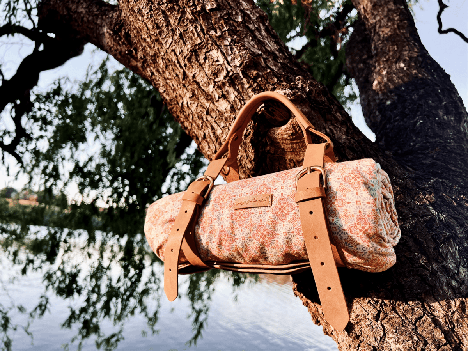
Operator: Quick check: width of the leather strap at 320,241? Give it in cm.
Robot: ~3.3 cm
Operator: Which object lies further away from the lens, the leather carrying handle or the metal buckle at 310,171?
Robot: the leather carrying handle
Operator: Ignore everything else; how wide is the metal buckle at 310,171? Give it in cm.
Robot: ~4.1 cm
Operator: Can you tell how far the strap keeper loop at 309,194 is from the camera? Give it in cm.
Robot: ~53.0 cm
